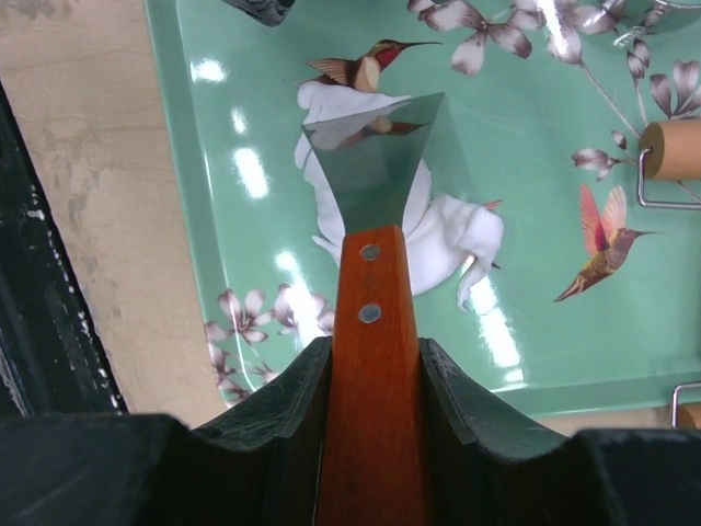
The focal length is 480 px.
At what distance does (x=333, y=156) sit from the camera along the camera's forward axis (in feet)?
0.82

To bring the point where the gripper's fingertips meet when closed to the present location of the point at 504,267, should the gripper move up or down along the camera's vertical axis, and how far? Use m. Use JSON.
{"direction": "up", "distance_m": 0.025}

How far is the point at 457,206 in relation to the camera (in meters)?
0.27

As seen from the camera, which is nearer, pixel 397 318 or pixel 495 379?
pixel 397 318

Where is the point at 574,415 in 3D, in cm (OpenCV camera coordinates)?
(13.7, 9.3, 27.9)

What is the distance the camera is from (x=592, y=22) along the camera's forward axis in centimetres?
25.1

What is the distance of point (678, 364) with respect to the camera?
0.869ft

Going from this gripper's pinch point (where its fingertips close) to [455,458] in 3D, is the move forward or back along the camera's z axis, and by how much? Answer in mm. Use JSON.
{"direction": "back", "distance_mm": 77}

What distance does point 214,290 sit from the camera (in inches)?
12.00

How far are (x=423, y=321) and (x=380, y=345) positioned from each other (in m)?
0.16

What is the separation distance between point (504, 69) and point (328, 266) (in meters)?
0.15

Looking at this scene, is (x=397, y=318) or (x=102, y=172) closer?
(x=397, y=318)

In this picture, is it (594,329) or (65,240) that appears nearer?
(594,329)

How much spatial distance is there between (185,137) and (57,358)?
0.564ft

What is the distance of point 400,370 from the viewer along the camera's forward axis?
0.12 metres

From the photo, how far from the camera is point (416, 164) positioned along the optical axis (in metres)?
0.23

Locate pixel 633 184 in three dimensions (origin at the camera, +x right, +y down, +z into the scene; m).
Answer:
(0.160, -0.044, 0.258)

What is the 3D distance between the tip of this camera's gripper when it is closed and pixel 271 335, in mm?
167

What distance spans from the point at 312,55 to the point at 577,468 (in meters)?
0.28

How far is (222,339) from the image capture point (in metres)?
0.31

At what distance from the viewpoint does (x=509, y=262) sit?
0.27 metres

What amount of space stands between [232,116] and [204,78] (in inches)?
1.11

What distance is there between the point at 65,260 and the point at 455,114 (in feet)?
0.86

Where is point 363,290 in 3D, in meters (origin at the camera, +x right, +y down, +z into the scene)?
(0.004, 0.009, 0.146)

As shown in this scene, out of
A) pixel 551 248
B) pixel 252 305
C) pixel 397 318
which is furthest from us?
pixel 252 305

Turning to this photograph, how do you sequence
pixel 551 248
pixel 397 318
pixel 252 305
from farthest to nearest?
1. pixel 252 305
2. pixel 551 248
3. pixel 397 318

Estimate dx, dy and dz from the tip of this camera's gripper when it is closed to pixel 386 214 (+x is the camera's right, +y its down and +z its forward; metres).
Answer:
(0.006, -0.048, 0.043)
